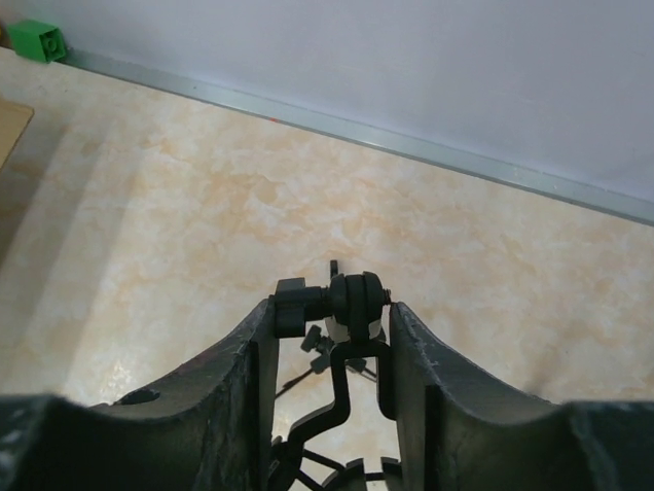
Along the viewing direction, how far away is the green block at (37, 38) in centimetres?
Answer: 50.6 cm
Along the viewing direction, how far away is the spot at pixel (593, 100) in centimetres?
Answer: 37.3 cm
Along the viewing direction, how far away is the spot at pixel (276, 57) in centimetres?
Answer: 45.4 cm
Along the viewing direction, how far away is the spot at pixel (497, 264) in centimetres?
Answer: 44.3 cm
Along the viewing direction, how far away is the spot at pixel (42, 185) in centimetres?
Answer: 48.5 cm
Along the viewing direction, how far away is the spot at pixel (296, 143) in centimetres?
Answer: 49.0 cm
